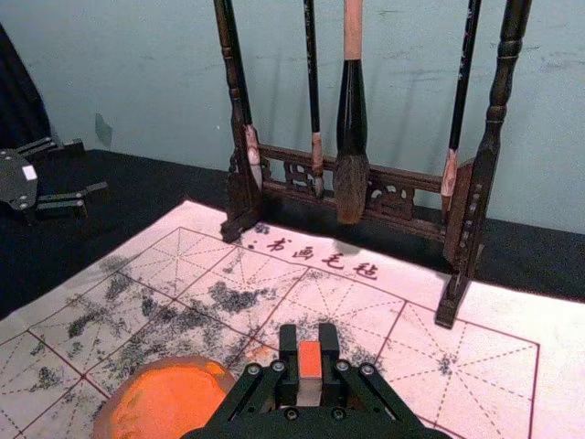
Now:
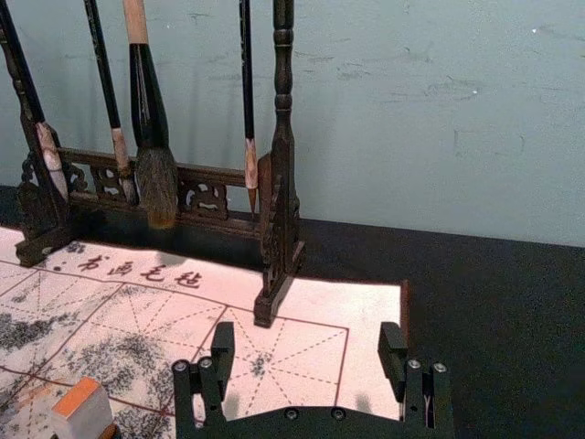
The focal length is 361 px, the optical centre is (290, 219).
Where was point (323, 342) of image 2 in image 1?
[510, 353]
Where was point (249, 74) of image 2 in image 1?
[464, 89]
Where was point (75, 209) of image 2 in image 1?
[264, 196]
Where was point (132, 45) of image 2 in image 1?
[346, 61]
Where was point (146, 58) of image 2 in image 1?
[358, 73]
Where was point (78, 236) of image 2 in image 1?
[262, 218]
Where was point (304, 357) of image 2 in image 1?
[491, 365]
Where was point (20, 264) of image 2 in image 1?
[223, 240]
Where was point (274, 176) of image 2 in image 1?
[474, 186]
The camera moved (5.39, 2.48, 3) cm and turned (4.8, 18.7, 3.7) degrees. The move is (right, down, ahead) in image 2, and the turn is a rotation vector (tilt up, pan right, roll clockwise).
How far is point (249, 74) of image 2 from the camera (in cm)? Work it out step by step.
Same point in image 1: (464, 89)
Lens distortion: small
Corrected for the turn = (464, 89) rotated by (-4.8, -18.7, -3.7) degrees = (325, 126)
Disparity in x = 325 − 249 = 76 px
Pixels from centre = 325 − 290 = 35 px
Depth = (focal length × move right − pixels from centre × move ahead) ÷ disparity = (361 × 5.39 − 35 × 3) ÷ 76 = (1945.79 − 105) ÷ 76 = 1840.79 ÷ 76 = 24.2 cm
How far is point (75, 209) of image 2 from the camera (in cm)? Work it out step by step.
Same point in image 1: (264, 196)
Lens distortion: small
Corrected for the turn = (264, 196) rotated by (-4.8, -18.7, -3.7) degrees = (138, 232)
Disparity in x = 138 − 75 = 63 px
Pixels from centre = 138 − 290 = -152 px
Depth = (focal length × move right − pixels from centre × move ahead) ÷ disparity = (361 × 5.39 − (-152) × 3) ÷ 63 = (1945.79 − (-456)) ÷ 63 = 2401.79 ÷ 63 = 38.1 cm
